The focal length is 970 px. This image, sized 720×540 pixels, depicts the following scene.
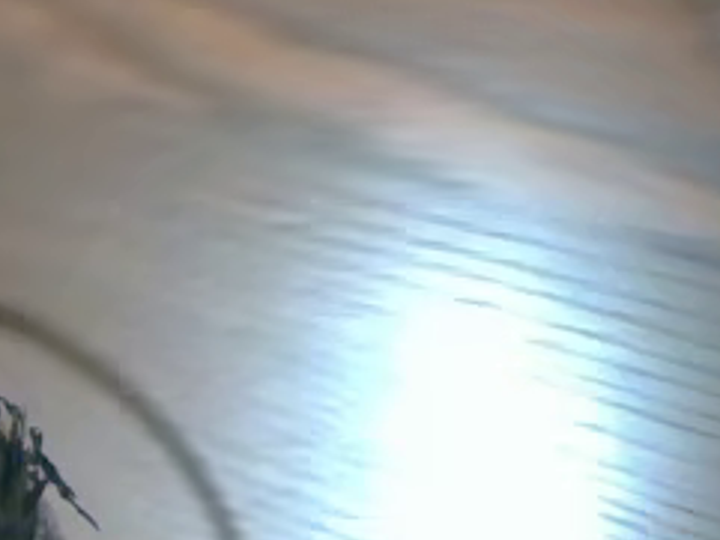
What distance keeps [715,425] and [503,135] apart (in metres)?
0.068

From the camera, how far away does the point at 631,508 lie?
195 millimetres

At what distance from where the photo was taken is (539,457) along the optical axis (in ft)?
0.658

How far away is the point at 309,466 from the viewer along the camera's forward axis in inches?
8.95

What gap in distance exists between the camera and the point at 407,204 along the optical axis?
19.6 centimetres

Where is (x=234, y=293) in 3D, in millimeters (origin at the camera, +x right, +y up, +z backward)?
(-27, -5, -223)

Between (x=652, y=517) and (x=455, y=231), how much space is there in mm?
69

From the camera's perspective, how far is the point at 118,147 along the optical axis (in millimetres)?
225

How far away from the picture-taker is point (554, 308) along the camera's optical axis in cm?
18.9

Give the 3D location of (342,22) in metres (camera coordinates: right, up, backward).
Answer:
(-0.003, 0.049, -0.191)

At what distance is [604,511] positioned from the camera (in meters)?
0.198

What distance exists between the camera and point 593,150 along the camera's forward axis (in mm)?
176

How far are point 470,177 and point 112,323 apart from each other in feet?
0.327

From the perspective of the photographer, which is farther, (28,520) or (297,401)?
(297,401)

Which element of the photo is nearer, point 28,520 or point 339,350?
point 28,520

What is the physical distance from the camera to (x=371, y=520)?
8.82 inches

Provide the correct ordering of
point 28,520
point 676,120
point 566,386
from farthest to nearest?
point 566,386 → point 676,120 → point 28,520

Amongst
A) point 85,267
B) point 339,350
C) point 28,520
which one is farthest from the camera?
point 85,267

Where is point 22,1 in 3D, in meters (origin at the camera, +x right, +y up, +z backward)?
(-0.075, 0.061, -0.225)

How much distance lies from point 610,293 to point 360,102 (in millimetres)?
62

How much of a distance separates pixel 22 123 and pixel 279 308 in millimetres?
76

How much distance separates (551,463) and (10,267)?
139mm

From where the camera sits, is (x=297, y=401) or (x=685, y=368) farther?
(x=297, y=401)
